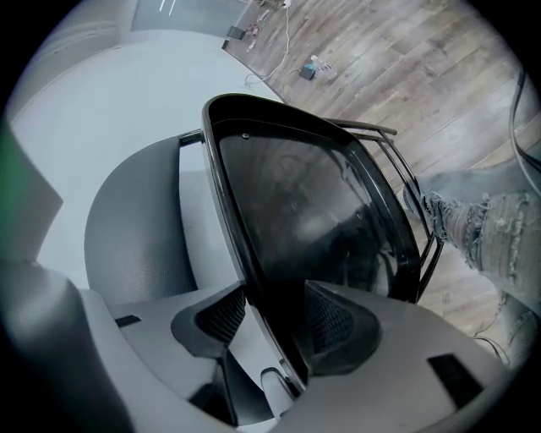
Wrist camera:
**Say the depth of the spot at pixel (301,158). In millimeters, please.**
The spot at pixel (301,158) sits about 197 millimeters away.

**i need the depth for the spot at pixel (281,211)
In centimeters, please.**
The camera is 15.3 centimeters from the spot at pixel (281,211).

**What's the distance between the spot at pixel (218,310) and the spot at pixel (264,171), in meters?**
Roughly 0.150 meters in a straight line.

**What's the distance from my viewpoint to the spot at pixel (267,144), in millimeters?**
It's 170 millimeters away.

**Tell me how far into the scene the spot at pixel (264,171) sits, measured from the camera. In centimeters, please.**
Around 15.6 centimeters.

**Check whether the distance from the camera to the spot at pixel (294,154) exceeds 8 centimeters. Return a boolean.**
true

